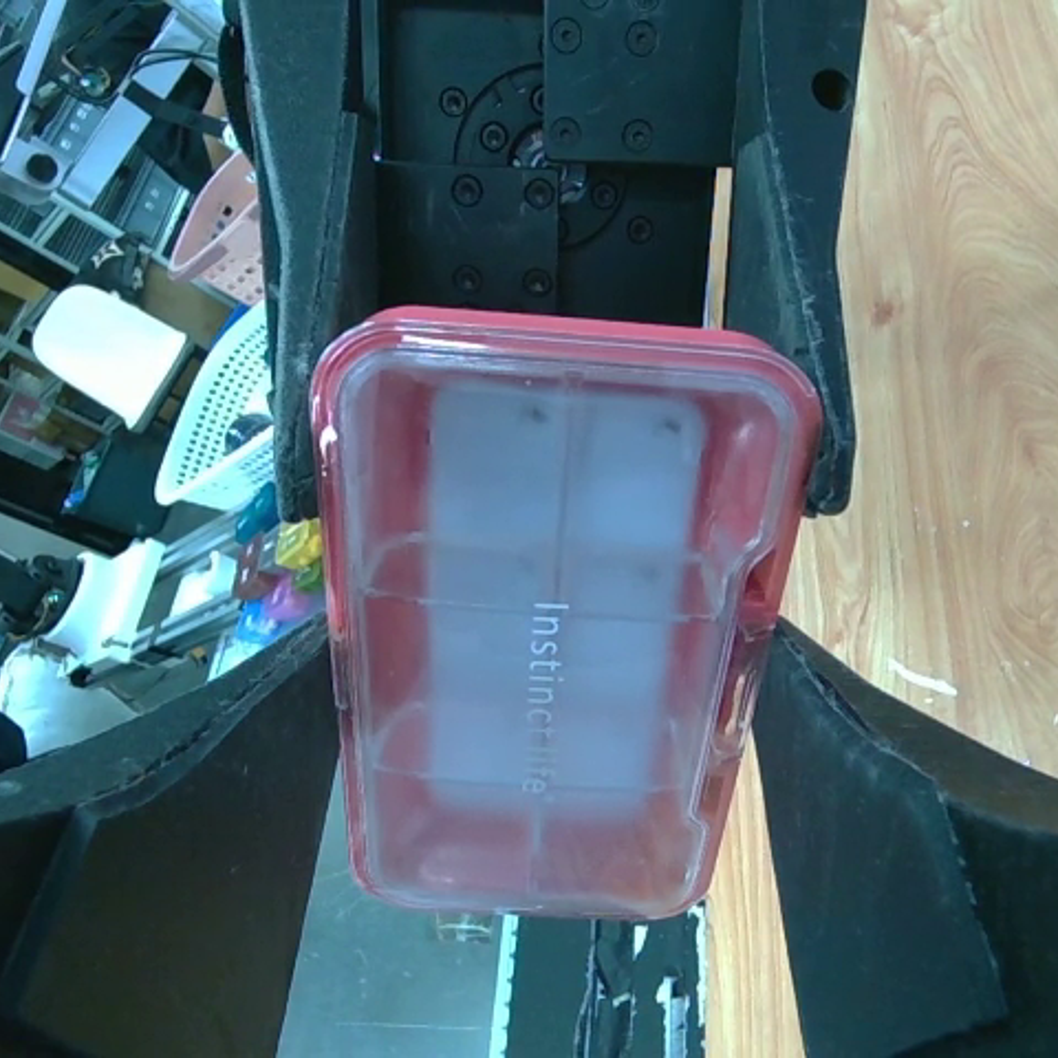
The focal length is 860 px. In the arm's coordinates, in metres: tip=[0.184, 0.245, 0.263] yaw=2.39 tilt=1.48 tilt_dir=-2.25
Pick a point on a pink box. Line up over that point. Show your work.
Pink box: pixel (530, 640)
Going straight down, the gripper lands at: (551, 636)
Error right in the picture ≈ 0.012 m, ignoring height (the point only appears left of the landing spot because of the viewpoint)
Error up in the picture ≈ -0.011 m
Picture right, in the arm's axes = (cos(yaw), sin(yaw)) = (cos(2.39), sin(2.39)) = (-0.731, 0.683)
Picture up, in the arm's axes = (-sin(yaw), cos(yaw)) = (-0.683, -0.731)
Move = error right × picture right + error up × picture up = 0.012 × (-0.731, 0.683) + (-0.011) × (-0.683, -0.731) = (-0.001, 0.016) m
Goal = tip + move = (0.184, 0.245) + (-0.001, 0.016) = (0.183, 0.261) m
Length of the move = √((-0.001)² + 0.016²) = 0.016 m
Lined up before the move (within 0.02 m)? 0.016 < 0.02, so yes
